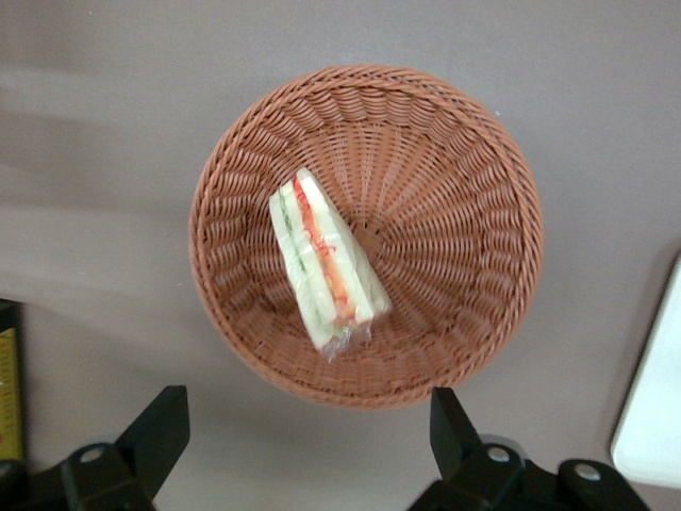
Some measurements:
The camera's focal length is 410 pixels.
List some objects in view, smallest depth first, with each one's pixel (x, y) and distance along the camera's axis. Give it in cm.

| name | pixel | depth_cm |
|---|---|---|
| wrapped sandwich | [338, 295] | 28.9 |
| brown wicker basket | [442, 201] | 36.6 |
| white plastic tray | [646, 445] | 43.2 |

